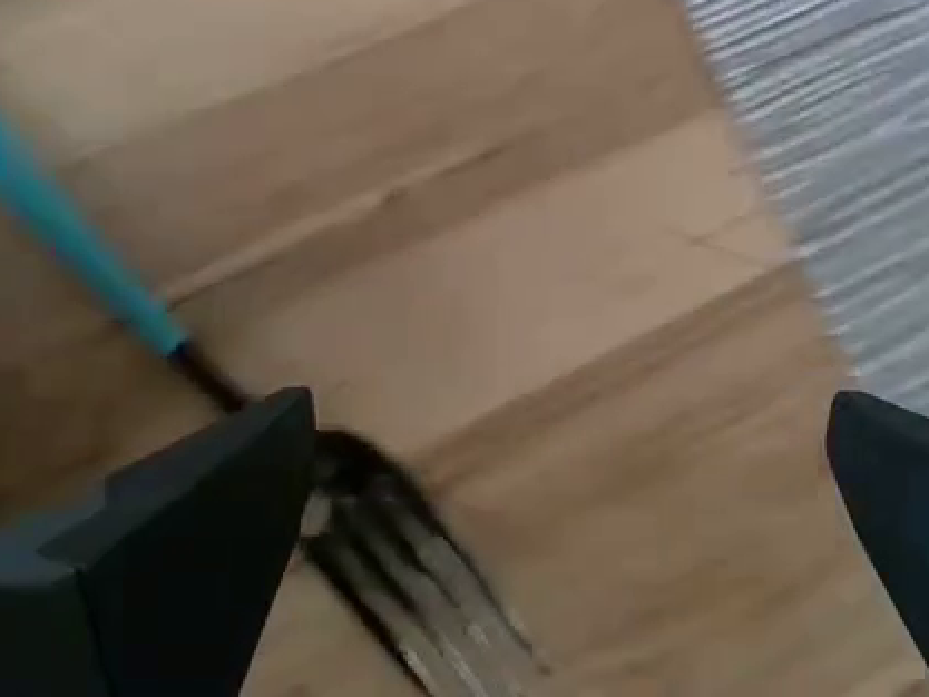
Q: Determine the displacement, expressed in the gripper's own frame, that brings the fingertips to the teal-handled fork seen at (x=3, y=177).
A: left: 10 centimetres; up: 3 centimetres; forward: 3 centimetres
